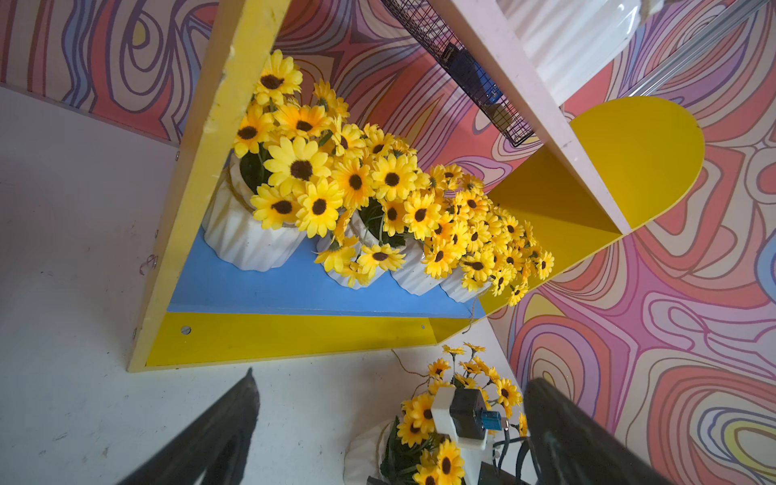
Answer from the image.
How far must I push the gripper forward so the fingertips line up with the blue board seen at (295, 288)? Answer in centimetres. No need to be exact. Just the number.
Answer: 17
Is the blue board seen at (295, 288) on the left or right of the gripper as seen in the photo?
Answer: left
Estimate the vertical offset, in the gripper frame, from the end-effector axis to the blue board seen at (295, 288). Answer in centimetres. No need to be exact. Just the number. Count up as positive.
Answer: -9
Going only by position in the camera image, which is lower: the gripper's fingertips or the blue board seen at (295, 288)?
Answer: the gripper's fingertips
